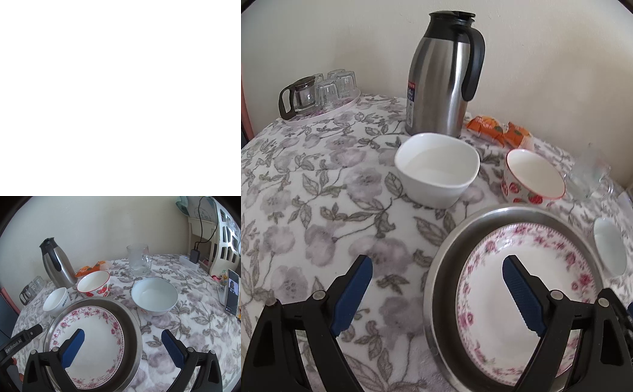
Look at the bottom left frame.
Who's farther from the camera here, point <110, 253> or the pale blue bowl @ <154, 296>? Point <110, 253>
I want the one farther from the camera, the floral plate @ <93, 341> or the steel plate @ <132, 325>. The floral plate
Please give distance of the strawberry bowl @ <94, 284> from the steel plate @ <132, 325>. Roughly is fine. About 24 cm
